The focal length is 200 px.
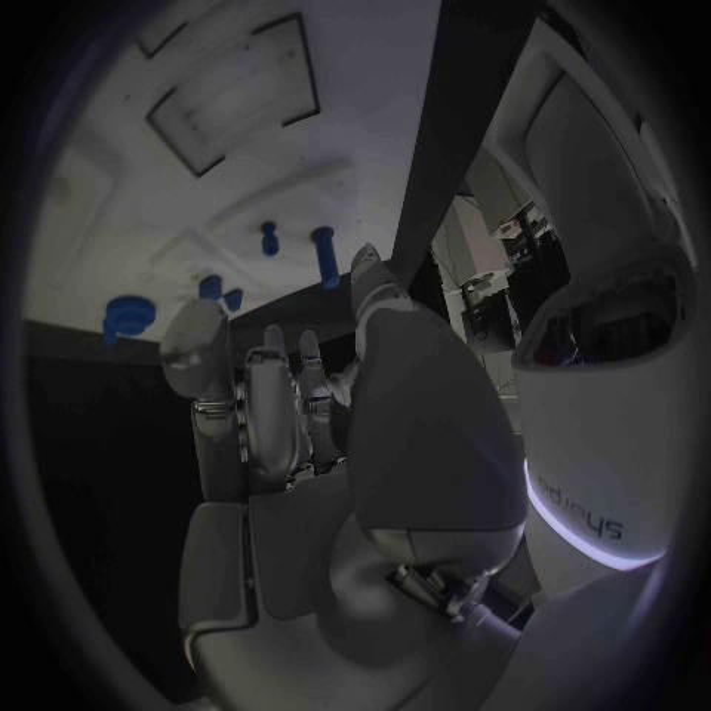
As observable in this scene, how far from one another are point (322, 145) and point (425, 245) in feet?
0.706

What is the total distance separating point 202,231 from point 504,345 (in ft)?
5.531

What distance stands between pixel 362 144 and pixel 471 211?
65.94 inches

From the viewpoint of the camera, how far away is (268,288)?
23.6cm

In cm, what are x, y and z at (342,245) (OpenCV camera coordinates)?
(-0.9, -9.5, 20.3)

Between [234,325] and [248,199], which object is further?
[234,325]

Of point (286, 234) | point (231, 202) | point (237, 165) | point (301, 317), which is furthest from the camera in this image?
point (301, 317)

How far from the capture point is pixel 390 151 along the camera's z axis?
0.113m

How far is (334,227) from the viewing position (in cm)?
16.8

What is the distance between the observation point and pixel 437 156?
0.122 m

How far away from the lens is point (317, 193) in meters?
0.126

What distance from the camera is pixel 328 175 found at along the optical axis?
0.114 metres

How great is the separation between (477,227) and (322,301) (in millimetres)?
1554

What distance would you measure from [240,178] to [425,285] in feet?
4.938

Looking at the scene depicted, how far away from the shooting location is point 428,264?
1.436 m

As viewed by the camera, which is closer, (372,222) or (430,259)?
(372,222)

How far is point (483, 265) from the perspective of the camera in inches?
49.81

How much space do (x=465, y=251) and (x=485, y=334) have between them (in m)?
0.560

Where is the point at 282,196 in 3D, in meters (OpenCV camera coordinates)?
(-0.048, -0.089, 0.117)

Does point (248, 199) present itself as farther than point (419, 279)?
No

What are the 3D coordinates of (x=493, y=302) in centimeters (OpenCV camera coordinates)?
(110.9, -32.3, 129.4)

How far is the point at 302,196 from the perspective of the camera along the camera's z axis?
124mm

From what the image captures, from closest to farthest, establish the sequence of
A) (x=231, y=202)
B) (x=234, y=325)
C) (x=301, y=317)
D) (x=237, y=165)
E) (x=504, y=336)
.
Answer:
(x=237, y=165), (x=231, y=202), (x=234, y=325), (x=301, y=317), (x=504, y=336)
